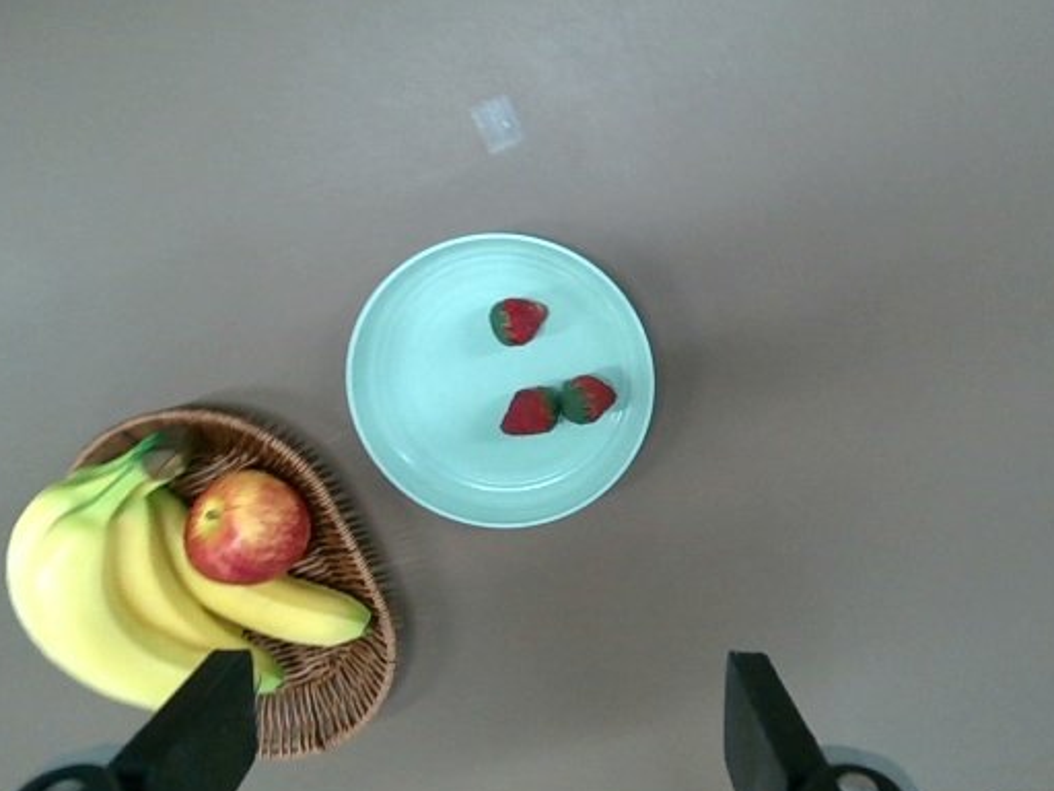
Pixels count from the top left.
### With x increasing rightward, is the step dx from the image centre to the red-yellow apple positive?
No.

### In a per-half count of items, which half's total, left or right, does the red-yellow apple add to?
Left.

